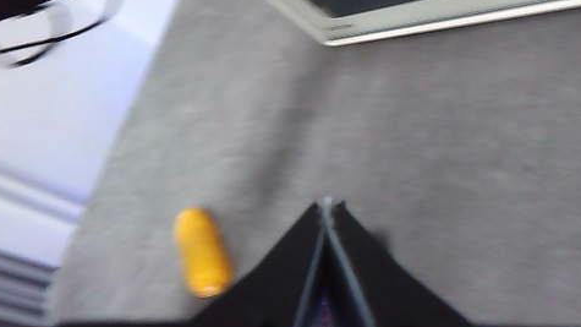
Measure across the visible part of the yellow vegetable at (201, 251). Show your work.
Actual size ≈ 4.9 cm
Opposite edges: (180, 256), (223, 246)
Apparent size = √((223 − 180)² + (256 − 246)²) = 44 px
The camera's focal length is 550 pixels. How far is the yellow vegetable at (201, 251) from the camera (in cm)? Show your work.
Depth = focal length × actual size ÷ apparent size = 550 × 4.9 ÷ 44 = 61.2 cm
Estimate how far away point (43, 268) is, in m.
1.54
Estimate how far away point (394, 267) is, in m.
0.10
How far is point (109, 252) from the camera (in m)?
0.82
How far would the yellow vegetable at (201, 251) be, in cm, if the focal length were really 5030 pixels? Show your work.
Depth = focal length × actual size ÷ apparent size = 5030 × 4.9 ÷ 44 = 560.2 cm
